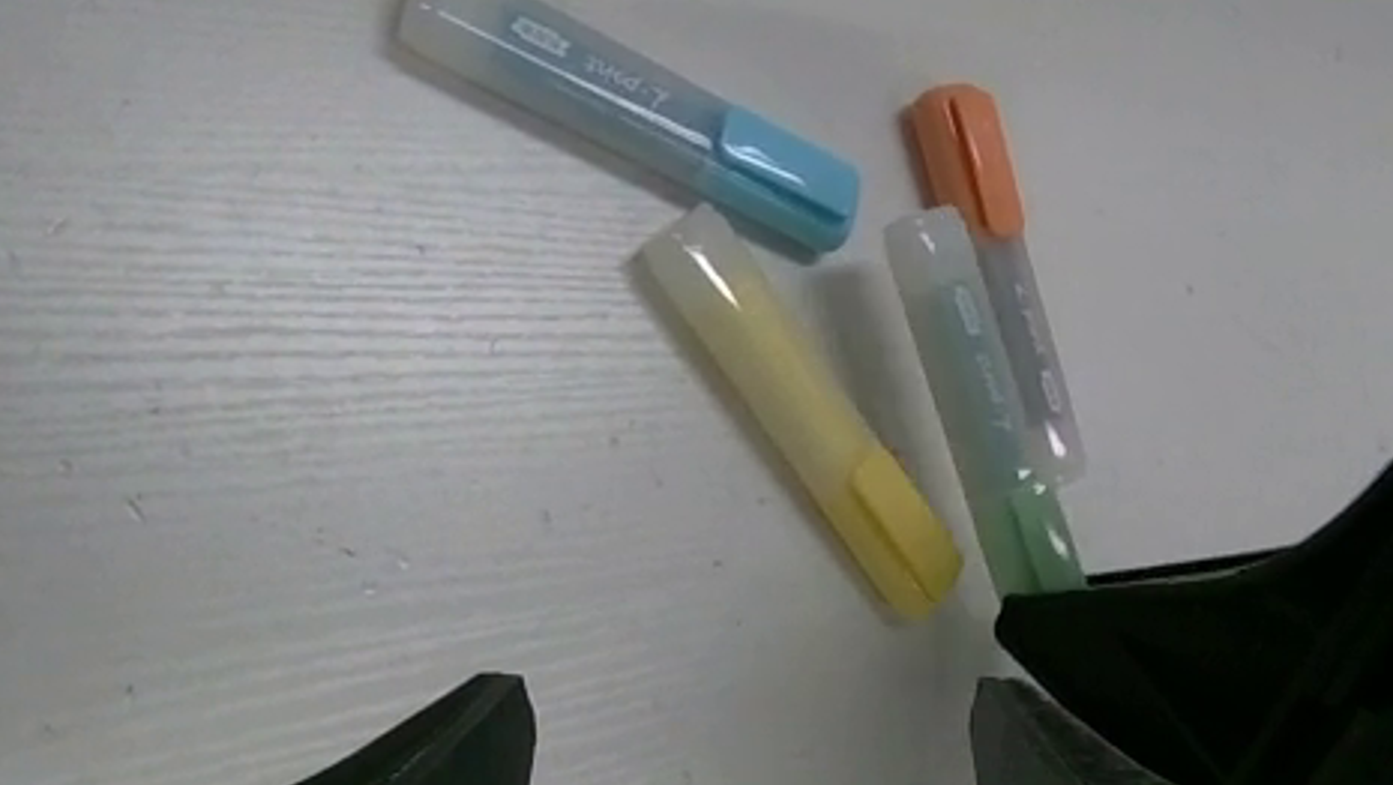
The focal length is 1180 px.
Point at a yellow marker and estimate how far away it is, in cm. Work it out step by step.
Location: (702, 262)
Endpoints: (673, 227), (939, 596)
Size in the image = sqrt((939 - 673)^2 + (596 - 227)^2) = 455 px
True size ≈ 11.4 cm
Distance from the camera = focal length * true size / size in the image = 1180 * 11.4 / 455 = 29.6 cm
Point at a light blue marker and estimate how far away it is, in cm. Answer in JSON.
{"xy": [468, 16], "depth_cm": 24.9}
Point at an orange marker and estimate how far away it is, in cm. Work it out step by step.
Location: (954, 118)
Endpoints: (944, 89), (1048, 474)
Size in the image = sqrt((1048 - 944)^2 + (474 - 89)^2) = 399 px
True size ≈ 11.0 cm
Distance from the camera = focal length * true size / size in the image = 1180 * 11.0 / 399 = 32.5 cm
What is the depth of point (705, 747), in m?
0.280
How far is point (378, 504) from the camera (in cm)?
24.2
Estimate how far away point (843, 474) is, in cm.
29.5
